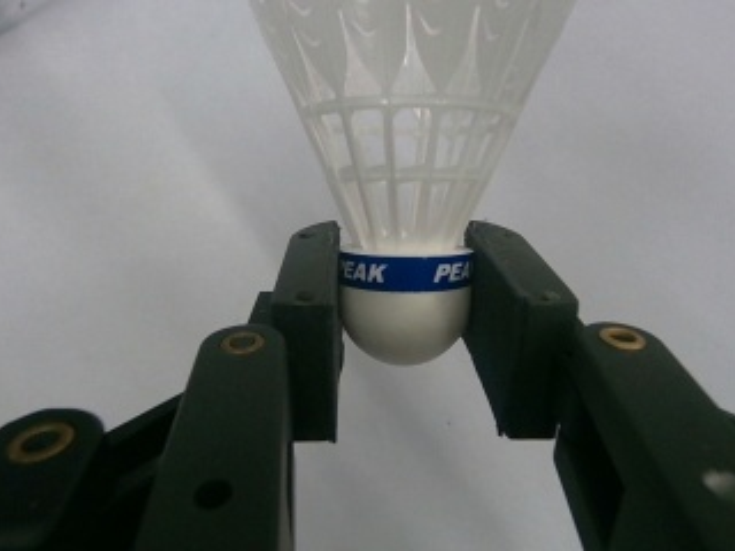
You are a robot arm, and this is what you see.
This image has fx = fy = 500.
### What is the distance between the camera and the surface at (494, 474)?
Around 169mm.

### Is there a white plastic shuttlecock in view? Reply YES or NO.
YES

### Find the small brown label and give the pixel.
This image doesn't seem to have a small brown label in it.

